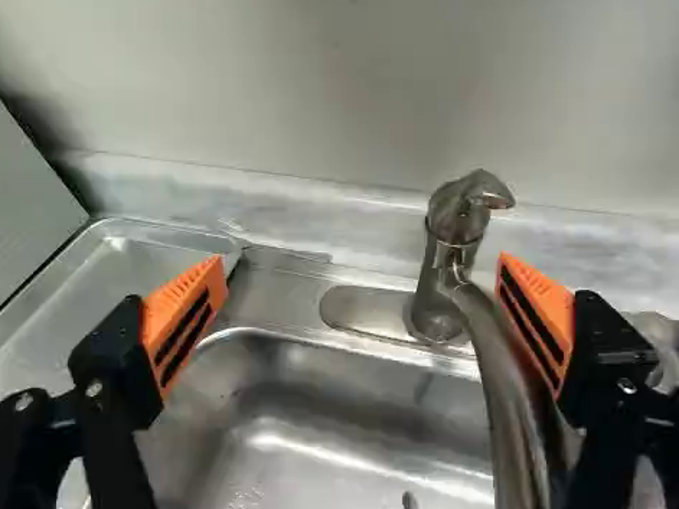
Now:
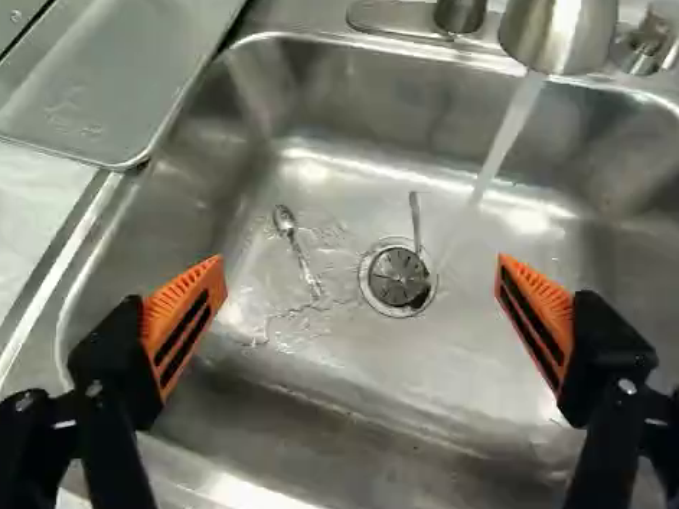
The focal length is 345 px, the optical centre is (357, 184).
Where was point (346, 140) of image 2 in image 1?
[324, 422]
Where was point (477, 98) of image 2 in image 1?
[470, 402]
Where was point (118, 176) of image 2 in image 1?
out of view
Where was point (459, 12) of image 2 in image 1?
[434, 325]
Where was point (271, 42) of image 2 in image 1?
[239, 339]
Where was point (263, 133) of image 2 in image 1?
[225, 423]
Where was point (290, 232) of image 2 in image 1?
out of view
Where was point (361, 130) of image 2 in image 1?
[341, 413]
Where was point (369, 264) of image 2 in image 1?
out of view
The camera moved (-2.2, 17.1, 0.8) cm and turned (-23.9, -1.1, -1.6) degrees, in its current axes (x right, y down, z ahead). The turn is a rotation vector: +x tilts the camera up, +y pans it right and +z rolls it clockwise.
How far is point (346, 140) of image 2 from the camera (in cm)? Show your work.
In image 1: (324, 422)
Lens distortion: small
Without the rotation = (324, 422) rotated by (23.9, 1.1, 1.6) degrees = (332, 248)
Disparity in y = 248 - 140 = 108 px
Pixels from centre = 248 - 184 = 64 px
Depth = (focal length * move down - pixels from centre * move ahead) / disparity = (345 * 17.1 - 64 * 0.8) / 108 = (5899.5 - 51.2) / 108 = 5848.3 / 108 = 54.2 cm
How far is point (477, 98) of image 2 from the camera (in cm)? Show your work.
In image 1: (470, 402)
Lens distortion: small
Without the rotation = (470, 402) rotated by (23.9, 1.1, 1.6) degrees = (457, 238)
Disparity in y = 238 - 98 = 140 px
Pixels from centre = 238 - 184 = 54 px
Depth = (focal length * move down - pixels from centre * move ahead) / disparity = (345 * 17.1 - 54 * 0.8) / 140 = (5899.5 - 43.2) / 140 = 5856.3 / 140 = 41.8 cm
